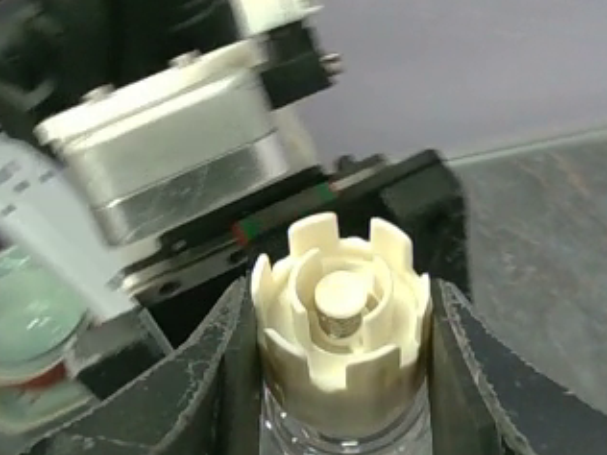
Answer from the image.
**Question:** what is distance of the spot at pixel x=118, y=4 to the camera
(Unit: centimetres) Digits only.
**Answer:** 21.7

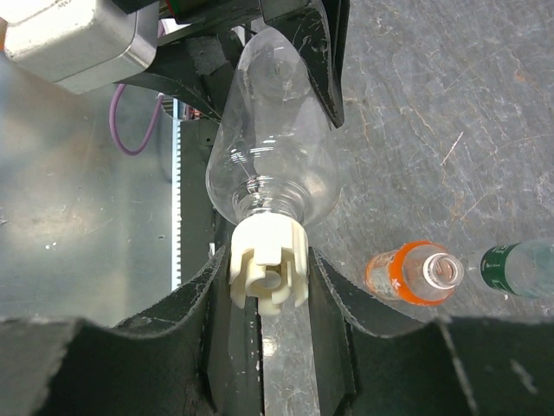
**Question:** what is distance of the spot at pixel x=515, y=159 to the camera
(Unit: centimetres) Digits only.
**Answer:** 51.7

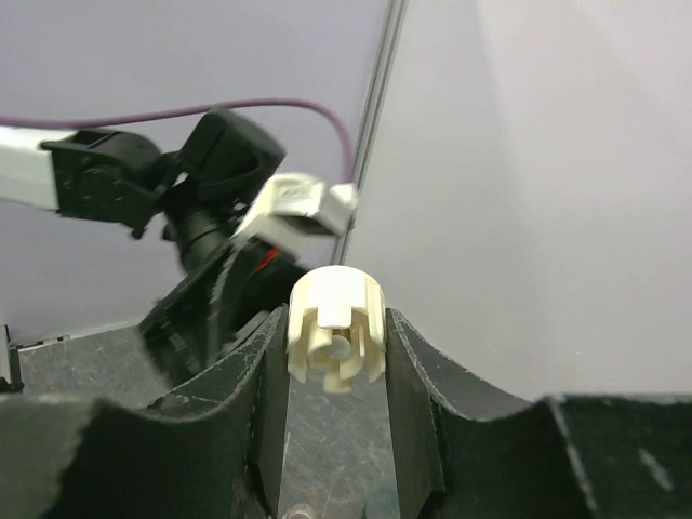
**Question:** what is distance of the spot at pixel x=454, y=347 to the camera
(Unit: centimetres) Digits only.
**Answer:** 89.4

